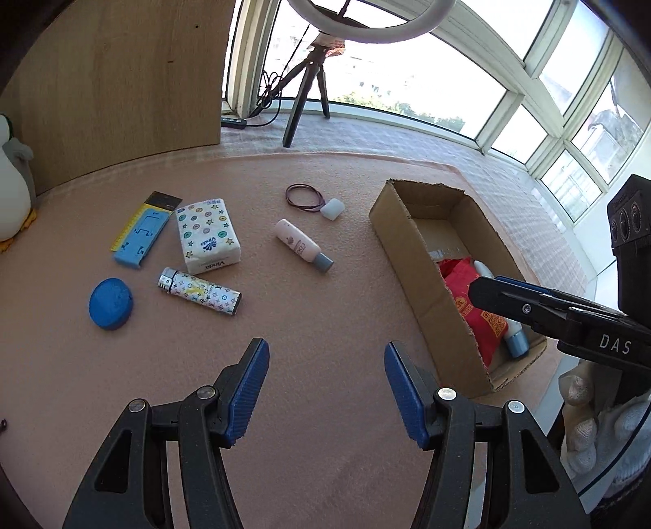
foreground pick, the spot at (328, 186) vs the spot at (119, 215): The spot at (119, 215).
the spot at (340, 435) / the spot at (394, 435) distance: 56 millimeters.
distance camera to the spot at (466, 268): 283 millimeters.
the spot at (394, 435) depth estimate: 203 millimeters.
